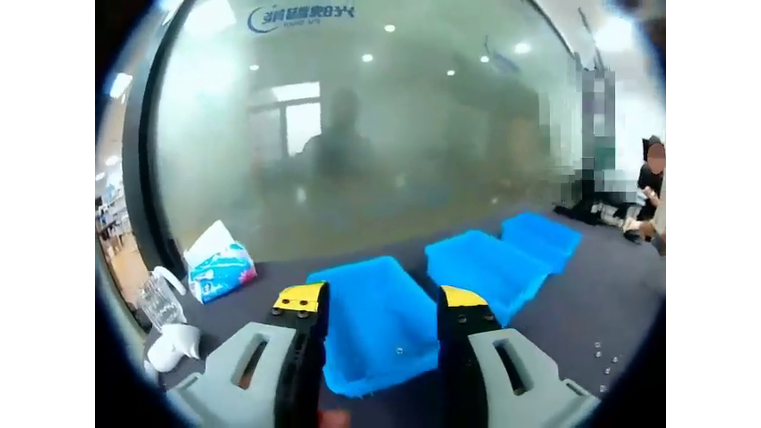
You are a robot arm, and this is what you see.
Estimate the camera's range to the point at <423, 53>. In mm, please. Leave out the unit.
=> 322
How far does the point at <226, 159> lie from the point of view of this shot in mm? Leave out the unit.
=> 252
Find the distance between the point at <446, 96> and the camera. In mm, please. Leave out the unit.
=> 374
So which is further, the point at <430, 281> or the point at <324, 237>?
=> point at <324, 237>
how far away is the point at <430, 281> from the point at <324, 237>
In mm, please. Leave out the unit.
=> 224
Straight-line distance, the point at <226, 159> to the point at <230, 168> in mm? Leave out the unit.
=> 21
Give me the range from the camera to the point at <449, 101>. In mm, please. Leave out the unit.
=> 380
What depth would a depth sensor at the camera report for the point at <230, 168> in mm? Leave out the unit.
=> 260
